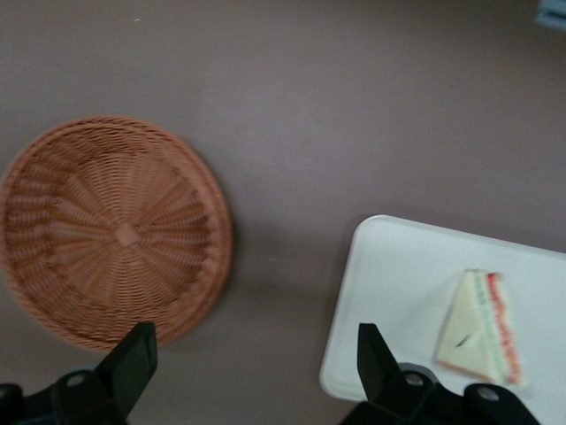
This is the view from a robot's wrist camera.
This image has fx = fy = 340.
Depth of the basket seen at (115, 230) from the viewer? Roughly is fine.
45 centimeters
What's the camera depth reading for the spot at (327, 339)? Roughly is fine.
48 centimeters
For this image, determine the depth of the sandwich seen at (478, 327). Roughly is fine.
45 centimeters
Tell which is farther away: the spot at (426, 405) or the spot at (500, 269).
the spot at (500, 269)
Give me the range from the camera to the tray seen at (390, 283). Roughly is fine.
47 centimeters
